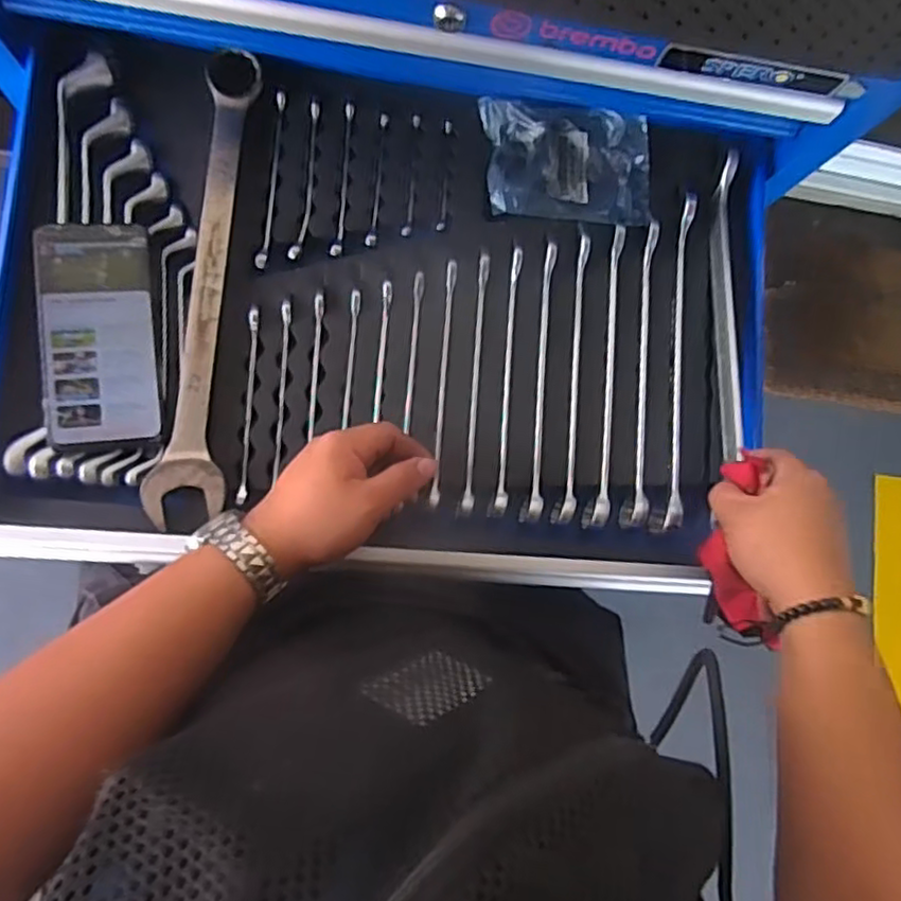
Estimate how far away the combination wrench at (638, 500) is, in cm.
56.8
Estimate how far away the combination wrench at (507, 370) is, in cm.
55.5
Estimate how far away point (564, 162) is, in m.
0.566
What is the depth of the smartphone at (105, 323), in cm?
50.1
